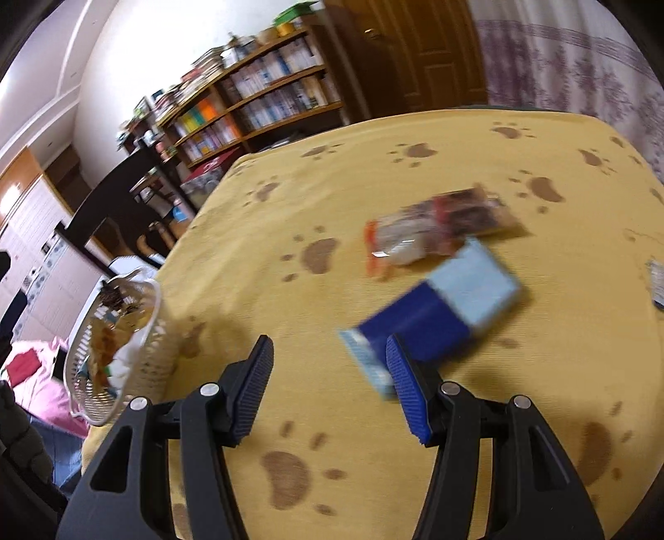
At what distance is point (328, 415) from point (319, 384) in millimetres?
24

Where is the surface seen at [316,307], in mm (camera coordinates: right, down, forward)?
(-11, 28, 206)

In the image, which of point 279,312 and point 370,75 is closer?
point 279,312

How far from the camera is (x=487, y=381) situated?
4.82 inches

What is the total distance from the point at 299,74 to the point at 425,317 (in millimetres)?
1542

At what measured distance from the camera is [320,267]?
232 mm

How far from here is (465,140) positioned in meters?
0.272

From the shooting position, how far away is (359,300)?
195 millimetres

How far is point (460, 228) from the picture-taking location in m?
0.177

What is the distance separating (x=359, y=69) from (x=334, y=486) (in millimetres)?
1746

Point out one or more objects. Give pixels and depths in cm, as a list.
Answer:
- basket (145, 357): 16.4 cm
- yellow paw-print cloth (374, 175): 28.8 cm

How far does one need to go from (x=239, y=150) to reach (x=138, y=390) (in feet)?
6.142

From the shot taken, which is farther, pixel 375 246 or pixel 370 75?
pixel 370 75

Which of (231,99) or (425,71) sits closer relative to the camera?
(425,71)

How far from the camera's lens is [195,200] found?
184.6cm

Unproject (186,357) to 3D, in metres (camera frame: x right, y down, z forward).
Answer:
(-0.146, 0.085, 0.221)

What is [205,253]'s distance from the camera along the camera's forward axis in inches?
12.54

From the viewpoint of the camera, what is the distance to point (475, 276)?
5.92 inches
